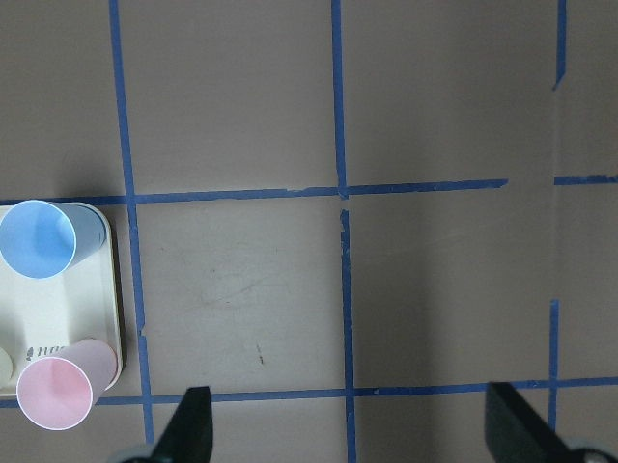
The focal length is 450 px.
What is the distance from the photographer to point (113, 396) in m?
0.53

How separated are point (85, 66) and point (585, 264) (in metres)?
0.60

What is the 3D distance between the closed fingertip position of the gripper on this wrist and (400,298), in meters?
0.37

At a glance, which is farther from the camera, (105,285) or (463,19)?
(105,285)

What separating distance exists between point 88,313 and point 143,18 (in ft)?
1.10

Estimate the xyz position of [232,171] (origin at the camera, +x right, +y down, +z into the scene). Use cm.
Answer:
(-8.9, -7.0, 50.1)

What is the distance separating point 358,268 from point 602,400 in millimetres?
336

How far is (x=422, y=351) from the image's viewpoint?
526 mm

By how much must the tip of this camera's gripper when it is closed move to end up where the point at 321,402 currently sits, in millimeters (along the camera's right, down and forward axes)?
(-1, 144, 373)

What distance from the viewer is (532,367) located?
1.735ft

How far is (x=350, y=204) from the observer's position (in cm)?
50.5

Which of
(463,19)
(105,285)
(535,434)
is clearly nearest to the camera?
(535,434)

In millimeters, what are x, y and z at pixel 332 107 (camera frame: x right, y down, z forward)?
(23, -139, 492)

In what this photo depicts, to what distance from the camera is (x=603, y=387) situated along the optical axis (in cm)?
53.2

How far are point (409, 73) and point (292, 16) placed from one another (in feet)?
0.46

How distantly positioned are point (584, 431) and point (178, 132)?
0.59 meters

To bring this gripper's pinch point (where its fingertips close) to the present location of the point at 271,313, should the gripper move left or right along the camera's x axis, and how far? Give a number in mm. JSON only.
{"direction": "left", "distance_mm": 59}

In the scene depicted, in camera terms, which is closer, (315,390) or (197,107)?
(197,107)

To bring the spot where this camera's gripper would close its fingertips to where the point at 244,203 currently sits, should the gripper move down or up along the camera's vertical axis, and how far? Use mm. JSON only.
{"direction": "up", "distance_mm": 92}

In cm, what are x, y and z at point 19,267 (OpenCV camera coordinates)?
(-28.3, 3.3, 43.3)

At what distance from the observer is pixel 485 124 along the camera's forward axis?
0.49 metres

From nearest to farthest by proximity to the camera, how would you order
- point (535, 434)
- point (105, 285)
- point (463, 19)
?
point (535, 434)
point (463, 19)
point (105, 285)

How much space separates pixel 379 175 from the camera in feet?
1.65

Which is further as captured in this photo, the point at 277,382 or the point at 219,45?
the point at 277,382

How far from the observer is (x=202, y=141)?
49.7cm

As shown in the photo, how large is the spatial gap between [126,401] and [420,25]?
545 millimetres

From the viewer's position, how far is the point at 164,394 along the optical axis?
1.745 ft
